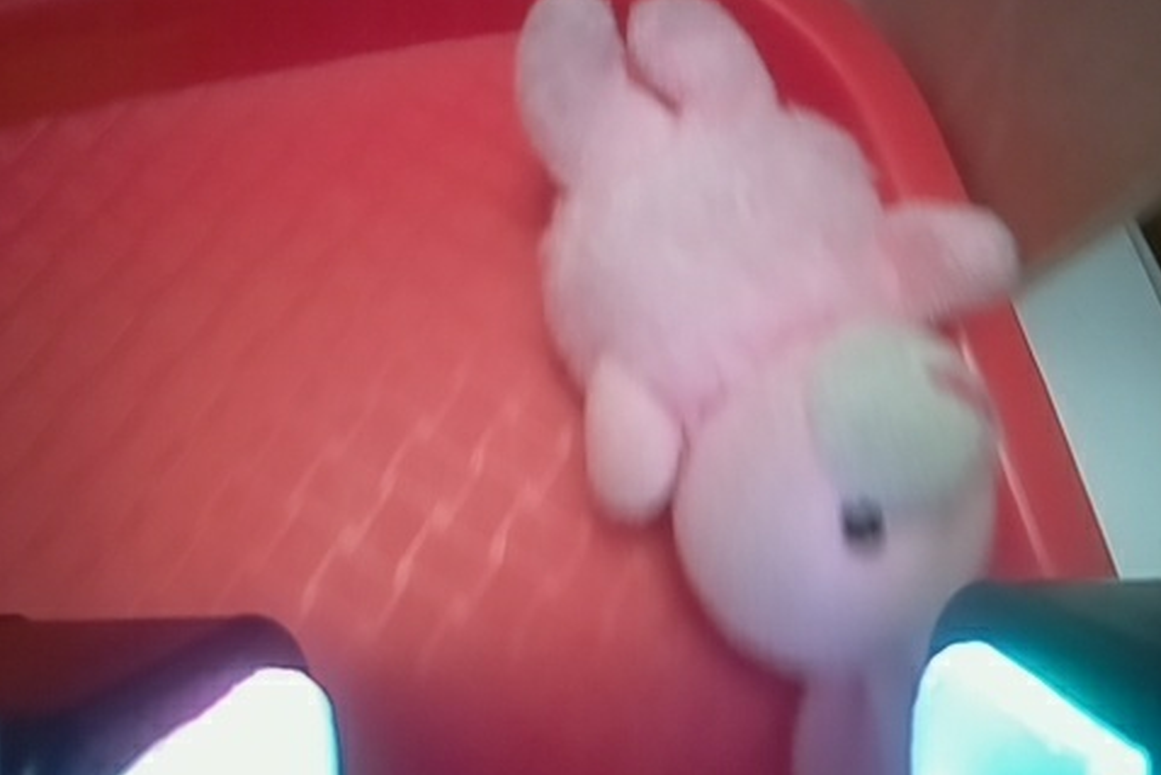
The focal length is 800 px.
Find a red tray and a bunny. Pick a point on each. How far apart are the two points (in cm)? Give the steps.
Red tray: pixel (205, 190), depth ≈ 11.4 cm
Bunny: pixel (744, 307), depth ≈ 8.5 cm
Difference across the image ≈ 7.5 cm
Depth difference = 11.4 − 8.5 = 2.9 cm
Straight-line distance = √(difference across the image² + depth difference²) = √(7.5² + 2.9²) = 8.0 cm
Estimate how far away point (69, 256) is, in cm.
10.9
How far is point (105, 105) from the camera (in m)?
0.12
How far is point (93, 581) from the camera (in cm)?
9.5
